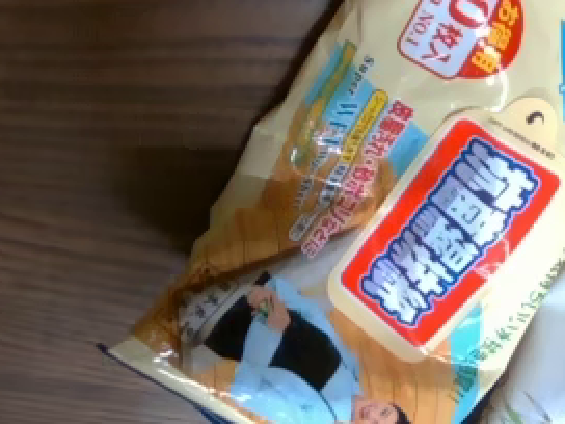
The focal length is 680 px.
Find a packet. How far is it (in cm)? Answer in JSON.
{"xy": [503, 57], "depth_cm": 20.5}
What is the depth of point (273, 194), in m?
0.238
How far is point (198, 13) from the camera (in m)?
0.233
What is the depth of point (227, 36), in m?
0.236
